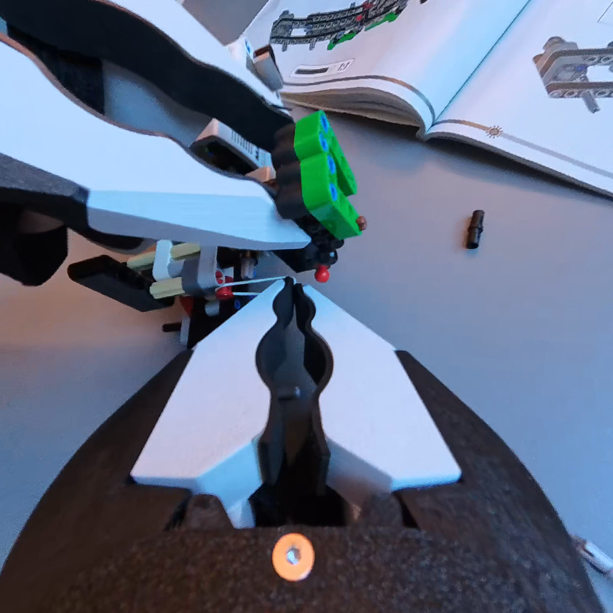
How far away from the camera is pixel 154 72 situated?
3.96 inches

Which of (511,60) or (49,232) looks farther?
(511,60)

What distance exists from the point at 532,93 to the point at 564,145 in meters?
0.030

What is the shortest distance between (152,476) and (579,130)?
192mm

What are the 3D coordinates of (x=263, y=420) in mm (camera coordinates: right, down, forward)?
(-10, 25, 74)

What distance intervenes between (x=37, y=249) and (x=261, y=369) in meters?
0.077

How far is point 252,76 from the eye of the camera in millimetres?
108

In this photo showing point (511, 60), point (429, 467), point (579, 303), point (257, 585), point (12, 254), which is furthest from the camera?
point (511, 60)

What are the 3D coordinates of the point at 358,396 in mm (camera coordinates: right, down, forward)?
(12, 22, 81)

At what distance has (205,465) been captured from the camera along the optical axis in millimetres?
64

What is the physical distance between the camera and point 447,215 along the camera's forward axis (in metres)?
0.158

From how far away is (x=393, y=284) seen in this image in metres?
0.155

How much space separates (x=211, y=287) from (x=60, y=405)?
14.6 centimetres

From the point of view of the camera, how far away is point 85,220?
0.080 meters

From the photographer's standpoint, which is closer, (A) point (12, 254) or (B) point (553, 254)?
(A) point (12, 254)

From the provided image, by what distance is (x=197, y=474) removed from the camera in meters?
0.062

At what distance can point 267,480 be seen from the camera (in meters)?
0.073
